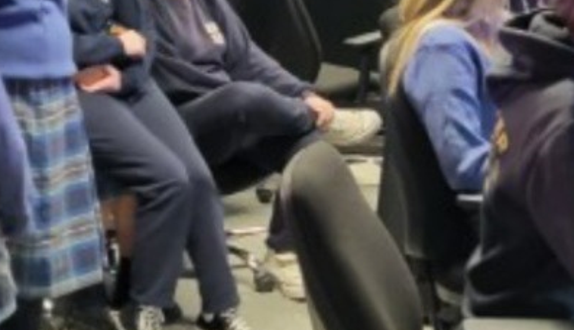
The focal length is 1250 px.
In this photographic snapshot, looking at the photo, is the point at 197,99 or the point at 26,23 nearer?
the point at 26,23

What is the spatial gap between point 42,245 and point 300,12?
1857 millimetres

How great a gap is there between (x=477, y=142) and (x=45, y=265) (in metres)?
0.91

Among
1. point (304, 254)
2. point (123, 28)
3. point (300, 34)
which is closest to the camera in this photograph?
point (304, 254)

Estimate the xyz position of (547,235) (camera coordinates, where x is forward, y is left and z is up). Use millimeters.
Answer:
(1666, -350, -95)

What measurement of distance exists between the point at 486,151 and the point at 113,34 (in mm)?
1245

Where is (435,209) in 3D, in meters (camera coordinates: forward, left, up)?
(2.38, -0.28, -0.08)

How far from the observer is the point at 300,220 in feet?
5.64

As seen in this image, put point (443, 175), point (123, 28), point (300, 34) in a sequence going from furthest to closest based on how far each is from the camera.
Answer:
point (300, 34) → point (123, 28) → point (443, 175)

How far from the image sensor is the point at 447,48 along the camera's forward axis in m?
2.45

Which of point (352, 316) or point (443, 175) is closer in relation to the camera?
point (352, 316)

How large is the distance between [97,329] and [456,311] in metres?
1.31

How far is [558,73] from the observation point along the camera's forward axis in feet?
5.54

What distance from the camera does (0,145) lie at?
221 centimetres

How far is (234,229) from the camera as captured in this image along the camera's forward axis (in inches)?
165

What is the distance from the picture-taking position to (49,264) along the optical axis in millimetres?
2594

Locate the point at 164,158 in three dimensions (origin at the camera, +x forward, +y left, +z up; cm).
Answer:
(320, 31, 2)

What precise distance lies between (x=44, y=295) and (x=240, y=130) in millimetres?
1038

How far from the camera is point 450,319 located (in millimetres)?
2427

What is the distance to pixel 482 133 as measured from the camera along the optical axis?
2436mm

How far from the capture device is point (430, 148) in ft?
7.80

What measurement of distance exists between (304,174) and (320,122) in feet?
6.16
